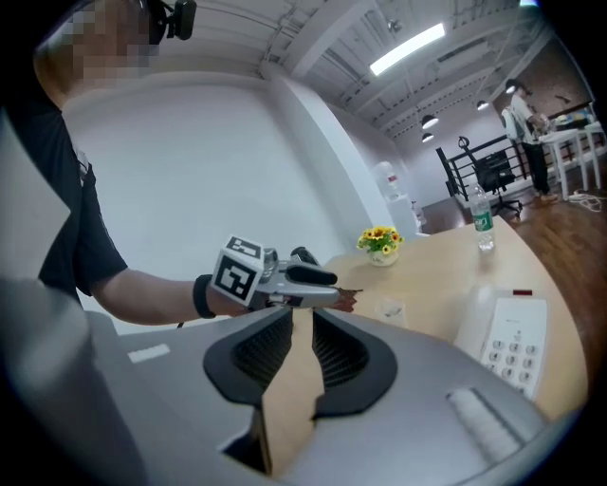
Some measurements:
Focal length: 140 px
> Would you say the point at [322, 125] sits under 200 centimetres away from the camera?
yes
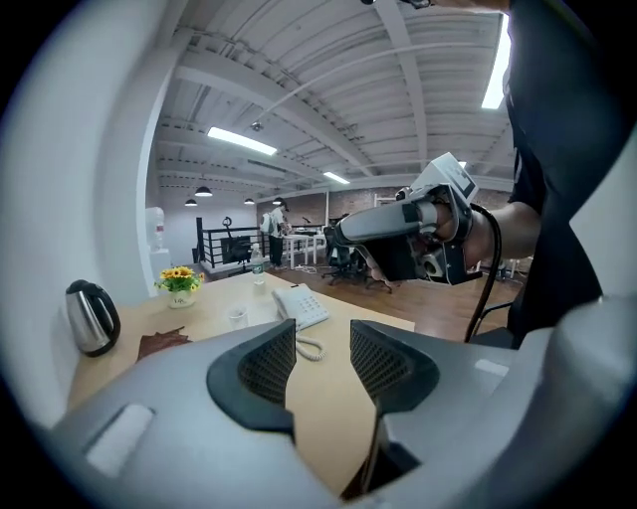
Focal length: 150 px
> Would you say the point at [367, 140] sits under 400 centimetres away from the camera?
yes
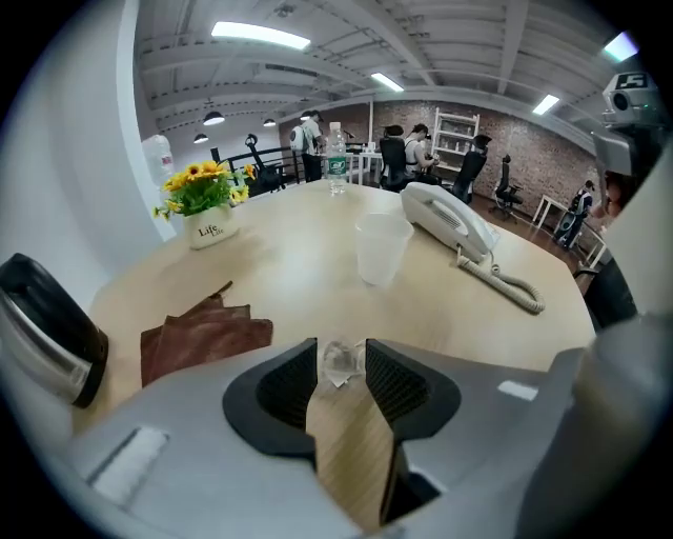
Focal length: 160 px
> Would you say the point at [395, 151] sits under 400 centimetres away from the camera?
yes
